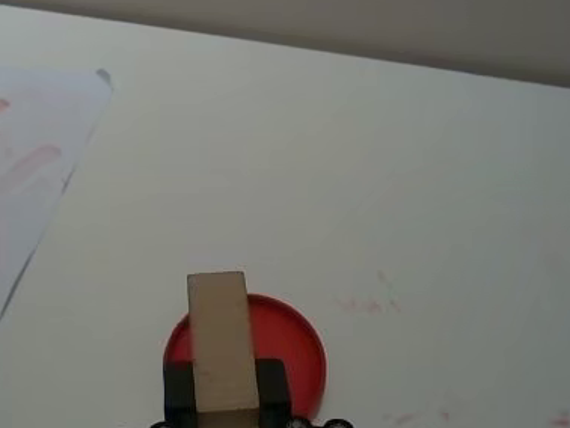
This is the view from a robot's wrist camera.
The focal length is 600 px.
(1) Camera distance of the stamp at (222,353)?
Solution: The stamp at (222,353) sits about 16.9 cm away.
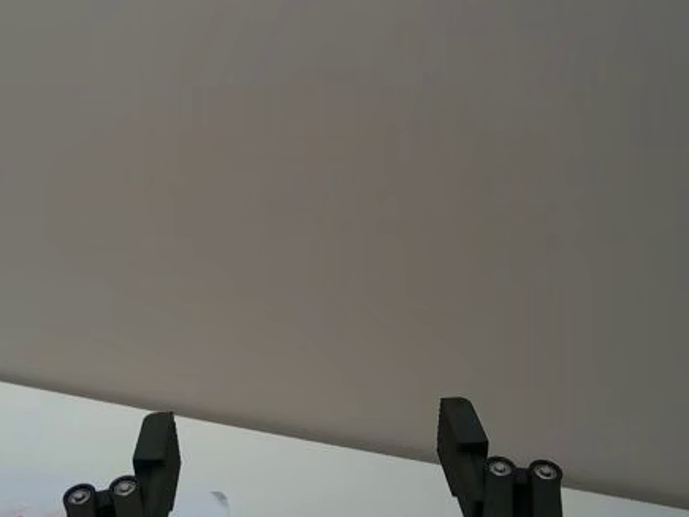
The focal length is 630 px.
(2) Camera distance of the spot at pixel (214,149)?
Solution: The spot at pixel (214,149) sits about 38.4 cm away.
